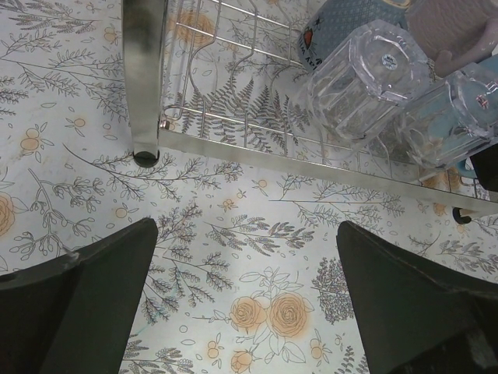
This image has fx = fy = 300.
(1) Looking from the camera, where would a wedge on the thick rack post at (145, 78) stop it from drifting sideways into the lilac mug at (451, 31), right or left? Answer in JSON.
Solution: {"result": "right"}
(2) If this were one lens of a stereo pair, which would show the smaller disparity between left and right images: the lilac mug at (451, 31) or the thick rack post at (145, 78)? Answer in JSON.
Solution: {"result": "the lilac mug"}
(3) From the middle of the image, which direction, left or right, should a sideways sweep go so that it meets the lilac mug at (451, 31) on its way to the border? Answer in JSON.
Solution: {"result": "right"}
(4) Does a leftward nudge carry the thick rack post at (145, 78) away from the centre or toward the centre of the image? Answer in JSON.
Solution: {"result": "away from the centre"}
